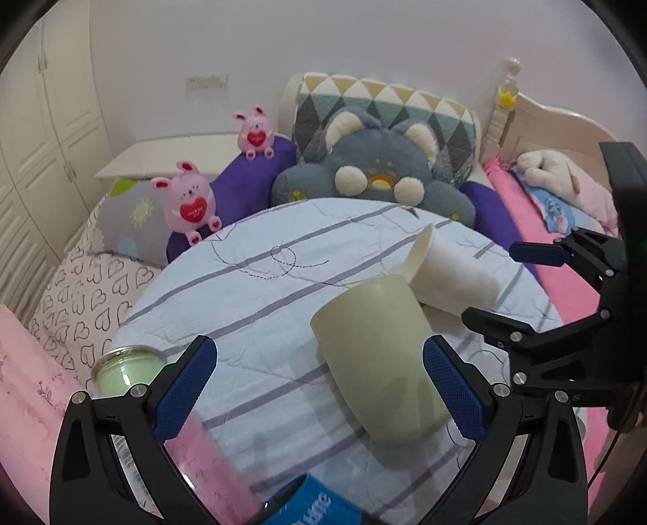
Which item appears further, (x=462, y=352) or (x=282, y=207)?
(x=282, y=207)

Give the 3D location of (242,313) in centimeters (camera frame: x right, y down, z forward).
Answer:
(-6.6, 4.2, 20.9)

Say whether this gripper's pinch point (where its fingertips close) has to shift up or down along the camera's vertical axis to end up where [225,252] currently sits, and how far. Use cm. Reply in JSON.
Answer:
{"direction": "up", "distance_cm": 4.9}

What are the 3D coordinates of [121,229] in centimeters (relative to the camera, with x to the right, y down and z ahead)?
(-74.8, -13.8, 72.6)

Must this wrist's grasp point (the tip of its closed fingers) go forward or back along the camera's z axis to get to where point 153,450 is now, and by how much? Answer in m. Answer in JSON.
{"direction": "back", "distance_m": 0.091}

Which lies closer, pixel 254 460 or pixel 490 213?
pixel 254 460

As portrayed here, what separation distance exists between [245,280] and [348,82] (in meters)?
0.847

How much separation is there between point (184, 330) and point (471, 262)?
10.13 inches

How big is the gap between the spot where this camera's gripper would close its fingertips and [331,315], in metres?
0.020

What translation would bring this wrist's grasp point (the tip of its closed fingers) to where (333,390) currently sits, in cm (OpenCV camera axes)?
(1.2, 6.0, 4.2)

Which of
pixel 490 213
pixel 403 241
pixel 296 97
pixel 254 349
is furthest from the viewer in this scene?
pixel 296 97

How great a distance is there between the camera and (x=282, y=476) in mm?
126

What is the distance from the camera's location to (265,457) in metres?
0.134

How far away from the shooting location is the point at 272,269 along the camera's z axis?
0.792 ft

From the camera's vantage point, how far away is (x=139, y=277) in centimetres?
71.4

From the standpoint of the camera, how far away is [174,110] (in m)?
0.958

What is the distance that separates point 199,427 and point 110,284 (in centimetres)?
86.9

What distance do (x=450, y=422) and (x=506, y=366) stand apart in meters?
0.088

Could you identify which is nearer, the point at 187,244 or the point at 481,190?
the point at 187,244

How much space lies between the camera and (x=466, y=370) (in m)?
0.075

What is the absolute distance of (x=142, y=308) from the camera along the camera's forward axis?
0.657ft

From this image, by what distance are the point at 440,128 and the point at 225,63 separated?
0.927 metres

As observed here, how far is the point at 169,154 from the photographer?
3.086 ft

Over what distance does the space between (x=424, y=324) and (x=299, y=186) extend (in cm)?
59.9

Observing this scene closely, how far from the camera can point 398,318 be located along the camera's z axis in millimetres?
140

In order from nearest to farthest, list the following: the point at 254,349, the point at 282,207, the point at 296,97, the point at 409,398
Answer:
the point at 409,398
the point at 254,349
the point at 282,207
the point at 296,97

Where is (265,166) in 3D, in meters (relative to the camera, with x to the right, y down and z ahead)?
(-0.146, -0.275, 0.647)
